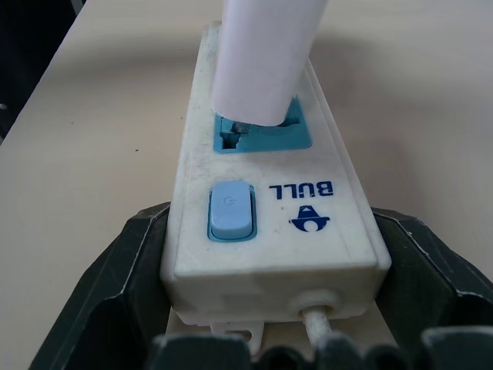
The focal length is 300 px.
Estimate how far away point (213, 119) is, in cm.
10.2
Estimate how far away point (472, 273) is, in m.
0.060
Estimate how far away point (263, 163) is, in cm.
8.9
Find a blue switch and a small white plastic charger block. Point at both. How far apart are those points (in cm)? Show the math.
Blue switch: at (232, 220), depth ≈ 7.4 cm
Small white plastic charger block: at (317, 253), depth ≈ 7.0 cm
Difference across the image ≈ 2.1 cm
Depth difference = 7.4 - 7.0 = 0.4 cm
Total distance = √(difference across the image² + depth difference²) = √(2.1² + 0.4²) = 2.1 cm
